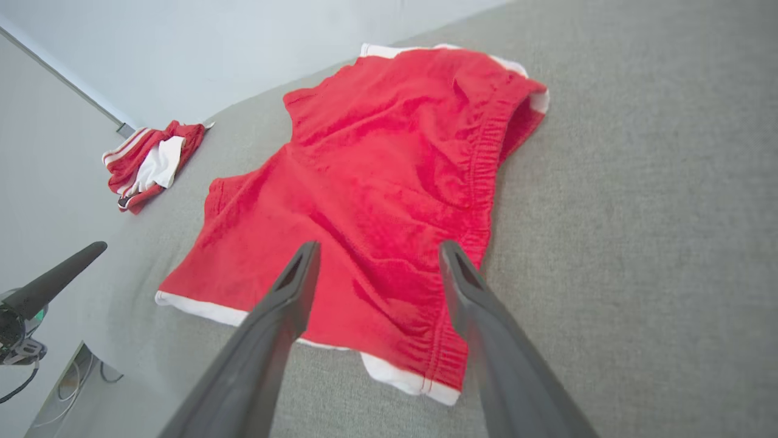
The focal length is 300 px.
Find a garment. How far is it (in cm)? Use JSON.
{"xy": [144, 163], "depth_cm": 45.0}
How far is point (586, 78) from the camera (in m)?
0.198
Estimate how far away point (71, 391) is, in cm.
97.9
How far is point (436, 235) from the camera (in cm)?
16.5
